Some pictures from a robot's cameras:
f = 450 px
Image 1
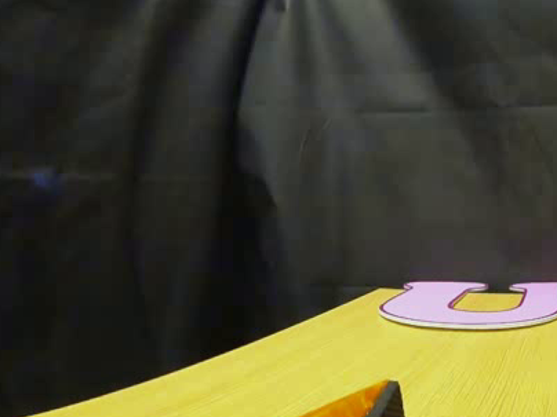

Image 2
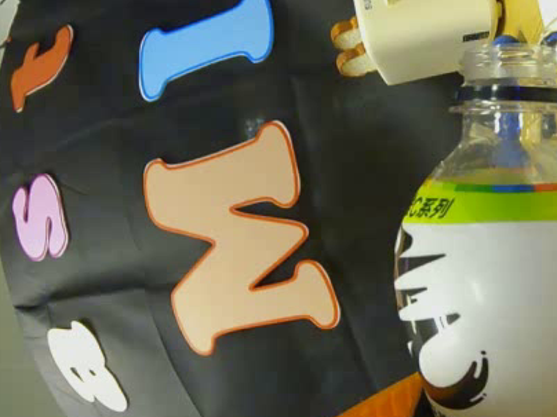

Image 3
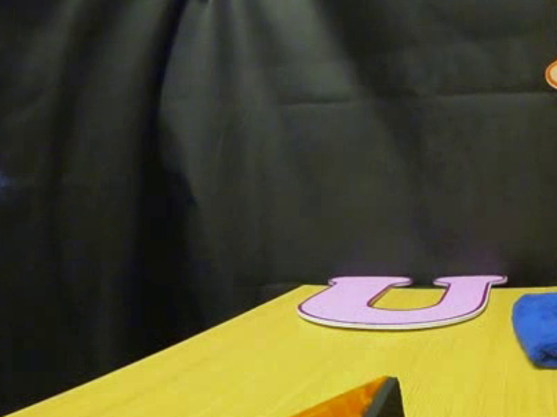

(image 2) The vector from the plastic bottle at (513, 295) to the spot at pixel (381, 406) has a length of 0.060 m.
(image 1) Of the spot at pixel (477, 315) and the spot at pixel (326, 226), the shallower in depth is the spot at pixel (477, 315).
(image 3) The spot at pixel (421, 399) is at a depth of 0.333 m.
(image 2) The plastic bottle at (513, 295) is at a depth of 0.077 m.
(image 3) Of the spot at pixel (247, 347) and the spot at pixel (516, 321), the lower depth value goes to the spot at pixel (516, 321).
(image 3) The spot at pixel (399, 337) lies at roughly 0.495 m from the camera.
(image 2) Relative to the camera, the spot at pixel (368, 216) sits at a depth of 0.708 m.
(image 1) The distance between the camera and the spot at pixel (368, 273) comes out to 0.796 m.
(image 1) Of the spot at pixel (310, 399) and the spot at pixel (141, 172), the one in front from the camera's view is the spot at pixel (310, 399).
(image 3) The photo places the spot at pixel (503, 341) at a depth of 0.417 m.
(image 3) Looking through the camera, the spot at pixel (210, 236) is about 0.813 m away.
